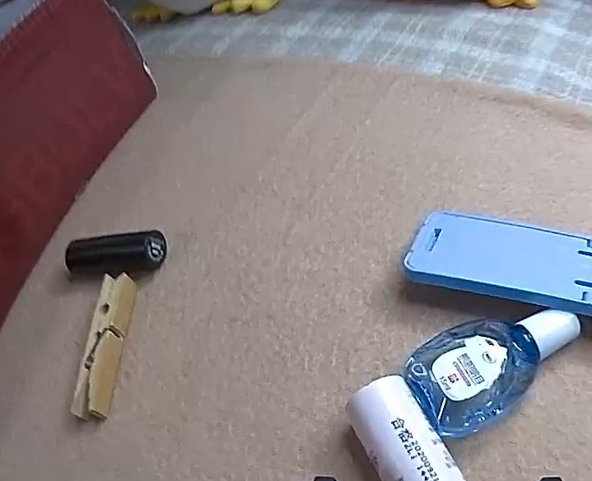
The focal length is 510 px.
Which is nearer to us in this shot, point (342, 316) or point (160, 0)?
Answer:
Point (342, 316)
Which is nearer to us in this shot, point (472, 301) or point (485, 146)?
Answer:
Point (472, 301)
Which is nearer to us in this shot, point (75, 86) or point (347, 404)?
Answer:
Point (347, 404)
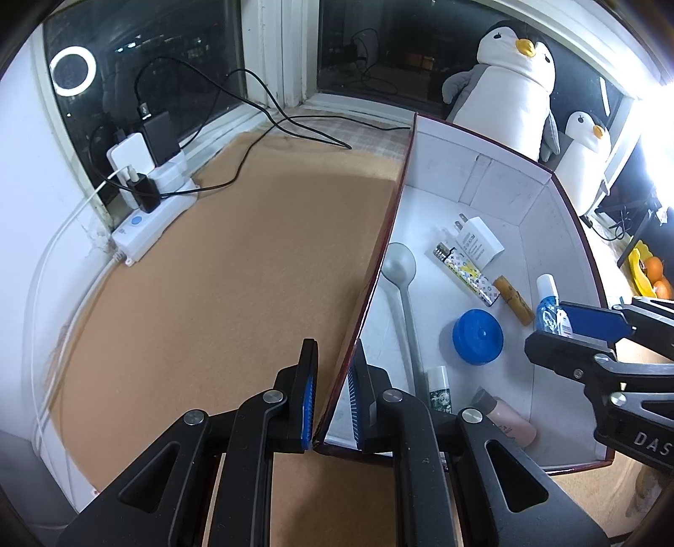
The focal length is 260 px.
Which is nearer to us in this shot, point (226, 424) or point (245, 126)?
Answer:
Point (226, 424)
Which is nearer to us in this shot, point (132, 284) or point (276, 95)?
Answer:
Point (132, 284)
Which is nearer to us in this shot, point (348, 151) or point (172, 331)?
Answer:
Point (172, 331)
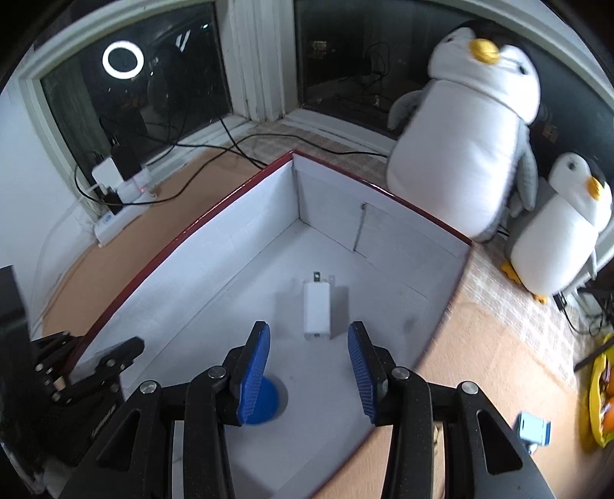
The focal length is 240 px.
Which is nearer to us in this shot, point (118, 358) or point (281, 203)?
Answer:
Point (118, 358)
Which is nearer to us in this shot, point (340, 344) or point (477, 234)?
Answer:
Point (340, 344)
